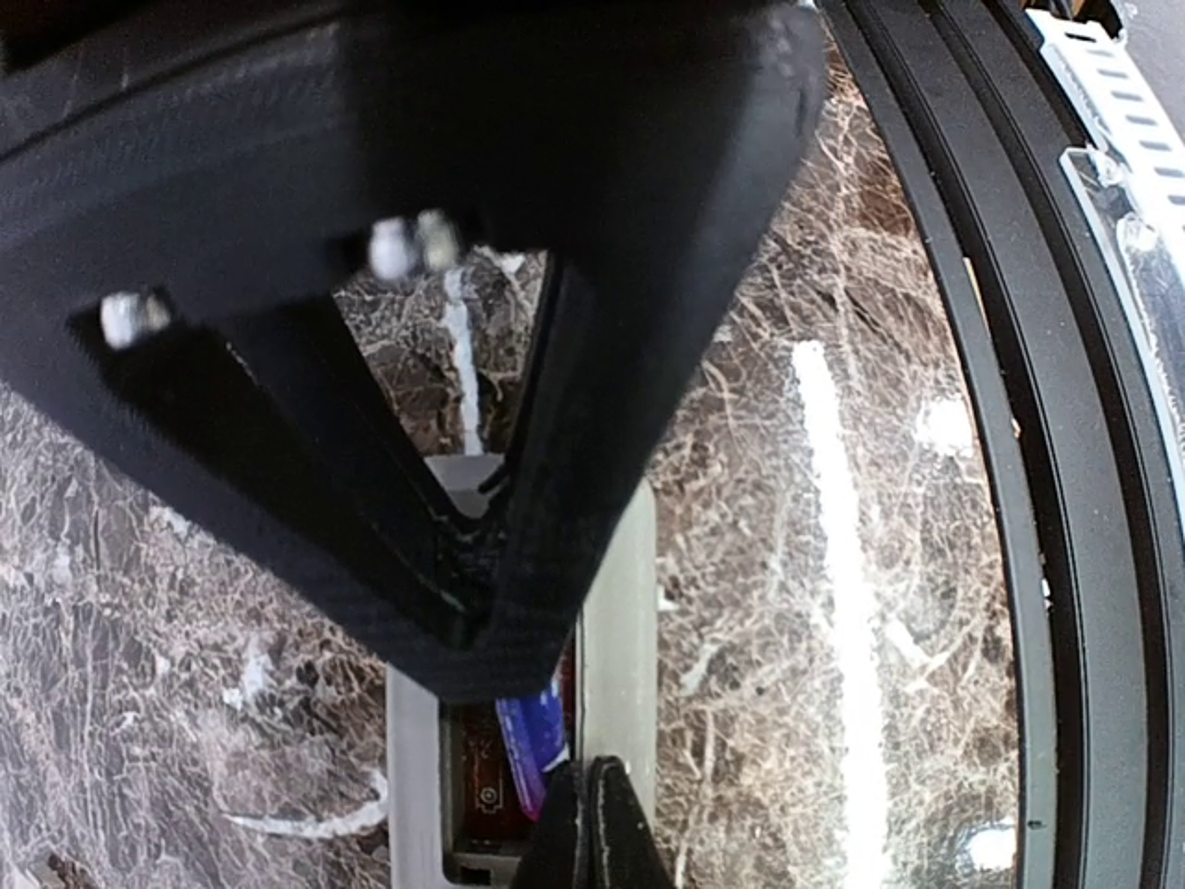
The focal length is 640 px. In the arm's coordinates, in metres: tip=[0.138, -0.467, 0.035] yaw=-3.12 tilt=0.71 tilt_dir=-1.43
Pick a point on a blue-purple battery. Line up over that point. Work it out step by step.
Blue-purple battery: pixel (532, 732)
Spot straight below the gripper: (603, 755)
Error right in the picture ≈ -0.010 m
Error up in the picture ≈ 0.009 m
Picture right, in the arm's axes = (cos(yaw), sin(yaw)) = (cos(-3.12), sin(-3.12)) = (-1.000, -0.022)
Picture up, in the arm's axes = (-sin(yaw), cos(yaw)) = (0.022, -1.000)
Move = error right × picture right + error up × picture up = -0.010 × (-1.000, -0.022) + 0.009 × (0.022, -1.000) = (0.010, -0.009) m
Target = tip + move = (0.138, -0.467) + (0.010, -0.009) = (0.148, -0.476) m
Length of the move = √(0.010² + (-0.009)²) = 0.013 m
Lined up before moving (within 0.02 m)? 0.013 < 0.02, so yes
